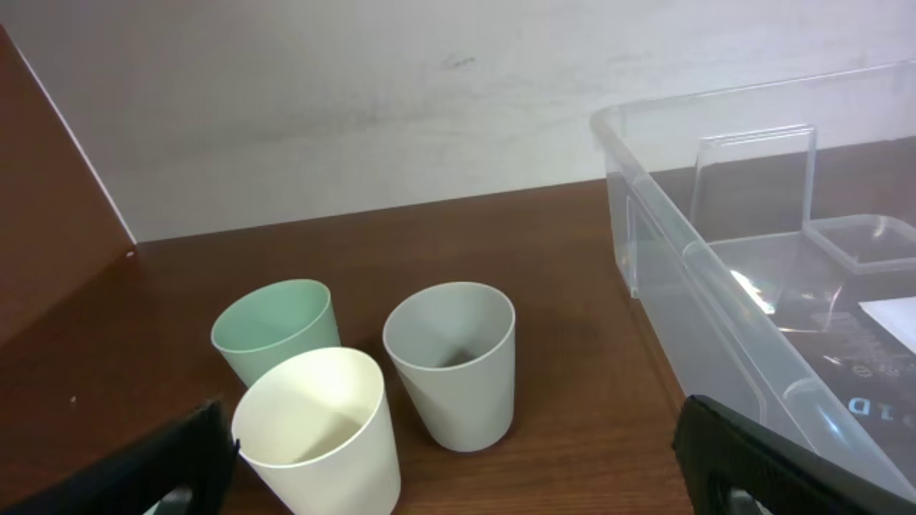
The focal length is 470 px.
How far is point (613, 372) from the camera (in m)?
0.32
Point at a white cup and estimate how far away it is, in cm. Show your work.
Position in the image: (450, 326)
Edges: (449, 283), (449, 448)
Apparent size = 448 − 283 = 165 px
Real size ≈ 10.1 cm
Distance = focal length × real size / apparent size = 470 × 10.1 / 165 = 28.8 cm
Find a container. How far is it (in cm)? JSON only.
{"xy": [762, 172], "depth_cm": 39.4}
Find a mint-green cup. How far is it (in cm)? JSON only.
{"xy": [278, 324], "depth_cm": 34.5}
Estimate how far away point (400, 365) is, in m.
0.25
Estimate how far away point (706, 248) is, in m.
0.20
